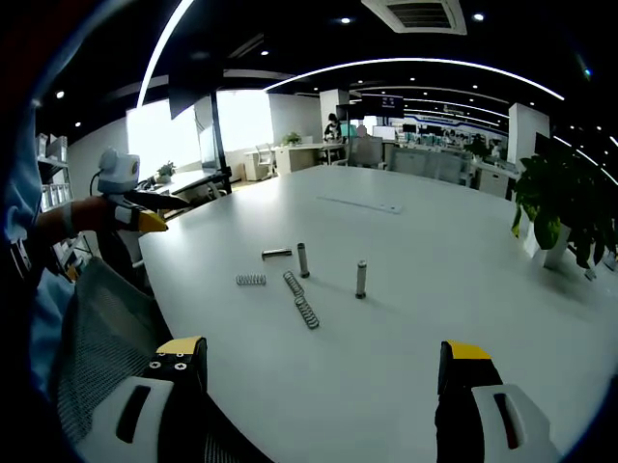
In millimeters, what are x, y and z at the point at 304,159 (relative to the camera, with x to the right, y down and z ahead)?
(-250, -1684, 3734)

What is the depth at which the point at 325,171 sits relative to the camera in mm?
1109

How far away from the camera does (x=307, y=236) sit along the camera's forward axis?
459 millimetres

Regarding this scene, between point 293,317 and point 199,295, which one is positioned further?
point 199,295

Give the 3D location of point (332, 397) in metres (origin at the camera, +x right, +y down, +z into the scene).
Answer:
(0.015, 0.155, 0.168)

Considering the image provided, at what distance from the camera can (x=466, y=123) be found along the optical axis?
392.2 centimetres

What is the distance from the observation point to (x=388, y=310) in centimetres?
26.4

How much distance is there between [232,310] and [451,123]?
656.7 centimetres

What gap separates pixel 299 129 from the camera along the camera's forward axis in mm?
4801

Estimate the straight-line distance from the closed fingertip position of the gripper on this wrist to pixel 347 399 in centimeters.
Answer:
10.5

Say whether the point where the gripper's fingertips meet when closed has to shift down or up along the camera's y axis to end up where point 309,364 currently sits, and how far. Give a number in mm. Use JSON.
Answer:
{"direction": "down", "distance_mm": 72}

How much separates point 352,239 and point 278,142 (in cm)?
497.0

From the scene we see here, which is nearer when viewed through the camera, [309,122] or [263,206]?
[263,206]

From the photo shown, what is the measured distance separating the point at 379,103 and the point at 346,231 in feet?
8.496

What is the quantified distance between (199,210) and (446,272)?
2.710 feet

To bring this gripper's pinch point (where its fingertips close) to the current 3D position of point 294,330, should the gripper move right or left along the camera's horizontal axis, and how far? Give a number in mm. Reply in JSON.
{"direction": "left", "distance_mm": 33}

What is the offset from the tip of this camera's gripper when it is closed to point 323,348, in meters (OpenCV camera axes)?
(0.004, 0.060, 0.097)

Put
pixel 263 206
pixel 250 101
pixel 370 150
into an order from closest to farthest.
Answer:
pixel 263 206 < pixel 370 150 < pixel 250 101

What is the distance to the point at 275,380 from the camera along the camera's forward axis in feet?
0.616

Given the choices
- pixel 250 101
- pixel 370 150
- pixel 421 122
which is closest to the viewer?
pixel 370 150

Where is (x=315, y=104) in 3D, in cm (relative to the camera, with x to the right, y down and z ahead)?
(-6.3, -398.9, 478.1)

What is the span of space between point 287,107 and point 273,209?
5090 mm

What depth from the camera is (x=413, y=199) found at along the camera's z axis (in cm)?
64.3

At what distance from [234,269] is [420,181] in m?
0.890

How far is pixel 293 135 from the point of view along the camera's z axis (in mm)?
3933

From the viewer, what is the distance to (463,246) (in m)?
0.378

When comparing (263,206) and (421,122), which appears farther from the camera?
(421,122)
